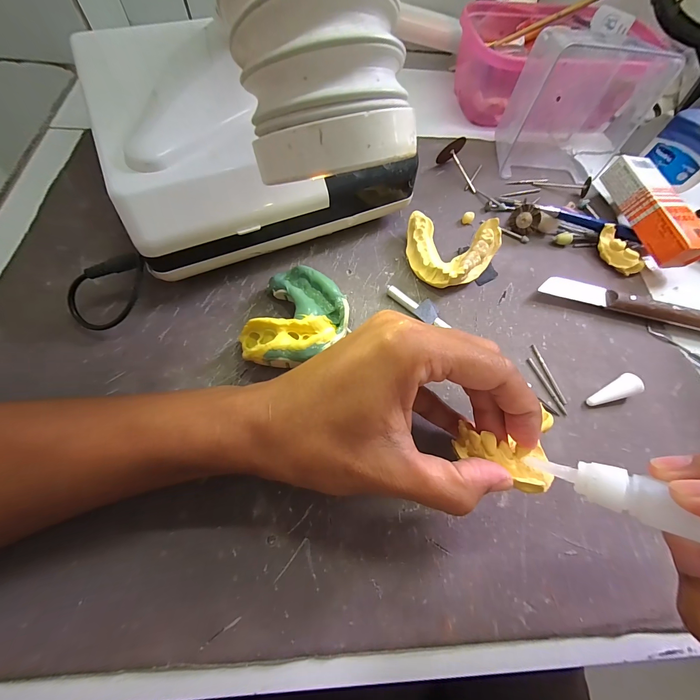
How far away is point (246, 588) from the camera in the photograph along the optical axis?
0.494 ft

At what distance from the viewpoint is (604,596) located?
0.527 ft

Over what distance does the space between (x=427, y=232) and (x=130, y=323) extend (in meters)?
0.222

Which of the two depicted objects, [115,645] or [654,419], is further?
[654,419]

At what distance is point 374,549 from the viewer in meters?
0.161

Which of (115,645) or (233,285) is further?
(233,285)

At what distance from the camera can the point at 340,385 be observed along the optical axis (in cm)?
12.4

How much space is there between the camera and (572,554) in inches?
6.61

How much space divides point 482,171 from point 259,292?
243 millimetres

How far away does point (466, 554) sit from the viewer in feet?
0.536

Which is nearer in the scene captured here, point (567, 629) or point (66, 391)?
point (567, 629)

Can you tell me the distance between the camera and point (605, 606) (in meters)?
0.159

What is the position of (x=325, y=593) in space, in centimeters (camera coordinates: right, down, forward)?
(-1.2, 12.1, 15.2)

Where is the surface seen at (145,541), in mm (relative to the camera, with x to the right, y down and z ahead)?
(-103, 96, 153)

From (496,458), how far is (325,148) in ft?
0.476

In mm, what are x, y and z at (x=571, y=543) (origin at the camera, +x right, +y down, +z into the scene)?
(124, 108, 170)

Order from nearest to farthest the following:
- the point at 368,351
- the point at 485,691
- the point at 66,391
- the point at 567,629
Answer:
the point at 368,351
the point at 567,629
the point at 66,391
the point at 485,691

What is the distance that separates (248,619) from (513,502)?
5.98 inches

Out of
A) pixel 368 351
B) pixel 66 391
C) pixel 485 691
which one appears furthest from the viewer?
pixel 485 691

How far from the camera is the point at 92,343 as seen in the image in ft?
0.649

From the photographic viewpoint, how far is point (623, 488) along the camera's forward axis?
0.370 ft

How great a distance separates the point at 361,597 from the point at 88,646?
4.94 inches

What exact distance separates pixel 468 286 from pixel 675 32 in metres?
0.352
